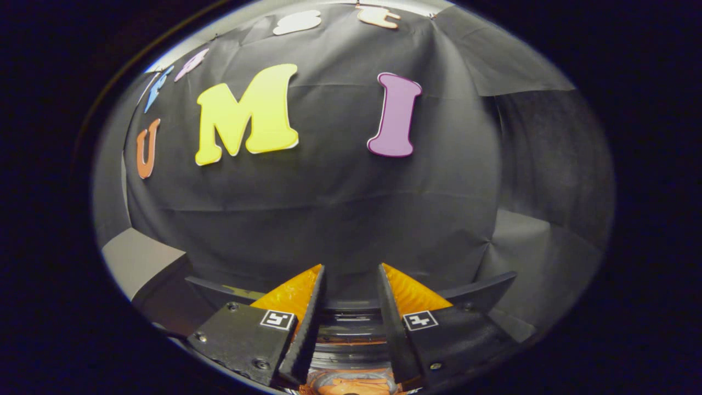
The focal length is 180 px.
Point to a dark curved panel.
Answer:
(483, 290)

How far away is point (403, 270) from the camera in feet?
1.86

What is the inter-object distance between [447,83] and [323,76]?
1.242 ft

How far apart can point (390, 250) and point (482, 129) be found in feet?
1.75

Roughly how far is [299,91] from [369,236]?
20.98 inches

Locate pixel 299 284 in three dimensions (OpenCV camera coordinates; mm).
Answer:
(-40, 70, 108)

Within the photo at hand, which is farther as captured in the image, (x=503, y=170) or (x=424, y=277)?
(x=424, y=277)

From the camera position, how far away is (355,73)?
37.6cm

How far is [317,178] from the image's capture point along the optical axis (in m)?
0.46

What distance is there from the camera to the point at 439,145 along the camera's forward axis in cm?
44.7

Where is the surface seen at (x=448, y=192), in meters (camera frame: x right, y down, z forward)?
(0.271, -0.022, 0.469)

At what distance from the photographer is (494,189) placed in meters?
0.40

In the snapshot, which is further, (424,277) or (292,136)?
(424,277)

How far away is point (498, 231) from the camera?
0.39 m

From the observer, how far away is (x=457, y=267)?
0.47 meters

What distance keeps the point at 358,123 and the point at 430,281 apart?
628 millimetres

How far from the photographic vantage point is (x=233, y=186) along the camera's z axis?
0.44 m

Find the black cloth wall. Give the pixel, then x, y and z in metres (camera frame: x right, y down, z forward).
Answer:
(329, 208), at (-0.075, 0.028, 0.493)
